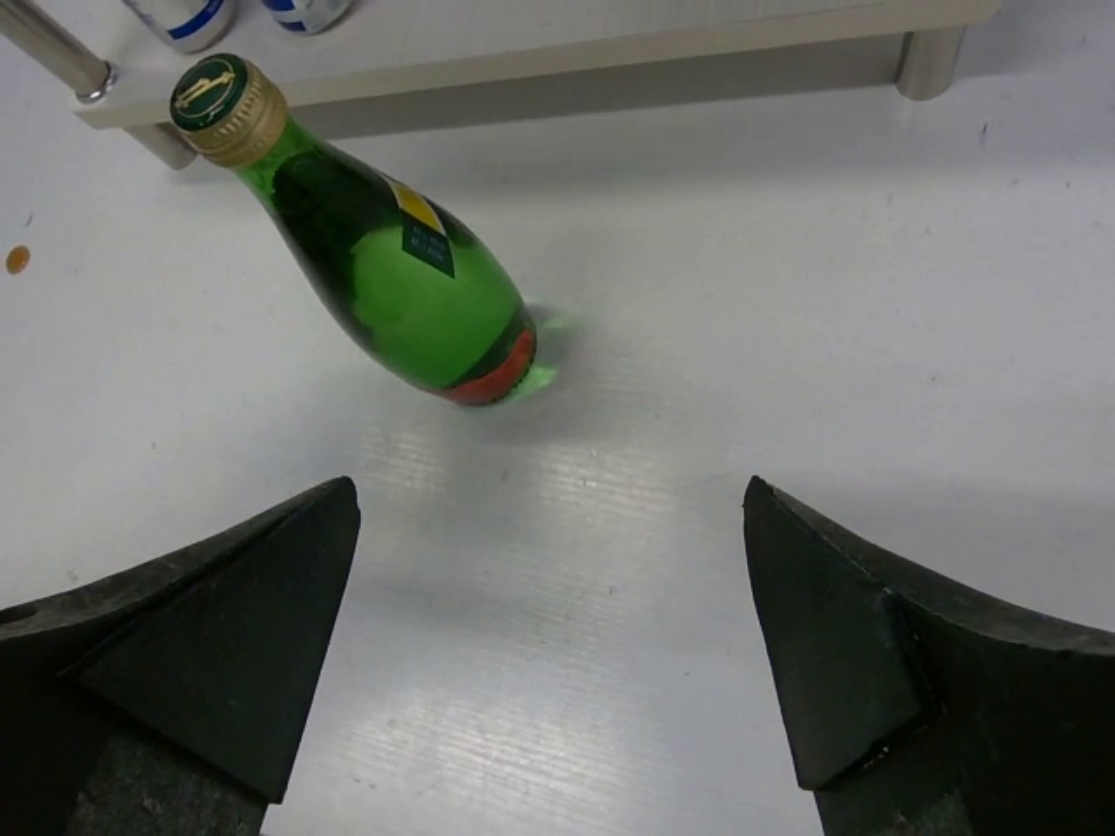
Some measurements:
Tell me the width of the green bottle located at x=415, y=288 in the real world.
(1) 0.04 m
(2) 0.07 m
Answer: 1
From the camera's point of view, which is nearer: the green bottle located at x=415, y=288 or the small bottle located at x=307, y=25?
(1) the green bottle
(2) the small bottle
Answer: 1
